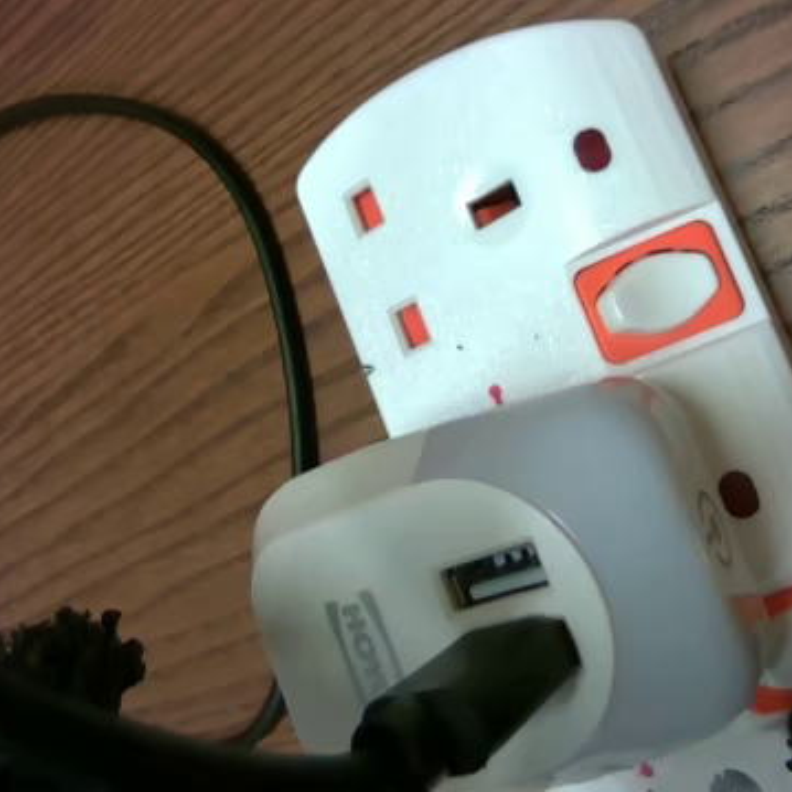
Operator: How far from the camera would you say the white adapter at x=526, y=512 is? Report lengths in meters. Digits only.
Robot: 0.079
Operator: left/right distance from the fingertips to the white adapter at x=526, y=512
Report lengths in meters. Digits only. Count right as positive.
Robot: 0.007
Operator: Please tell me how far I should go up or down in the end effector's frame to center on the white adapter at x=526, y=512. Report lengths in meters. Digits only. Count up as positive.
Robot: 0.026
